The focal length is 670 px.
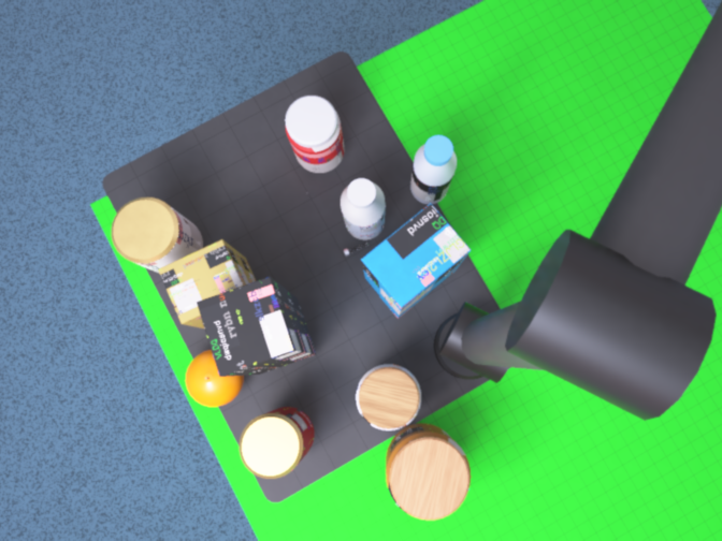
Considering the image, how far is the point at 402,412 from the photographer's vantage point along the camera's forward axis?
2.326 feet

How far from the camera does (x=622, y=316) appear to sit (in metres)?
0.27

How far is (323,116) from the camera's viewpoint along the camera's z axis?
0.75 meters

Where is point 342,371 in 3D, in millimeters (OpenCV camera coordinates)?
(-23, 124, 823)

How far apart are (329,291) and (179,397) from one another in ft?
3.11

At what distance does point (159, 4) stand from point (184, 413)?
1.06m

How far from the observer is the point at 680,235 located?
0.954ft

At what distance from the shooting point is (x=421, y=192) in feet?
2.64

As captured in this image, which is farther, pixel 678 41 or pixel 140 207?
pixel 678 41

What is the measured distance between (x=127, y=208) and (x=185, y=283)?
11.1 cm

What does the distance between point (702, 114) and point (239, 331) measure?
435mm

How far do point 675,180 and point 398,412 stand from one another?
0.46 metres

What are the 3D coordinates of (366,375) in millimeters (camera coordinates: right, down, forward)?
(6, 114, 734)

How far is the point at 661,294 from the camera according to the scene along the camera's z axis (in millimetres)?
272

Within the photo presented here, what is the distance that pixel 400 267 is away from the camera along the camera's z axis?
67.3cm

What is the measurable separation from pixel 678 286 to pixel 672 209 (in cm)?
3.6

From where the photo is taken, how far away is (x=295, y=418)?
734 millimetres

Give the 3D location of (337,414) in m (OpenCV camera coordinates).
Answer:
(-0.028, 0.175, 0.816)

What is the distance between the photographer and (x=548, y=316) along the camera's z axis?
27.1cm
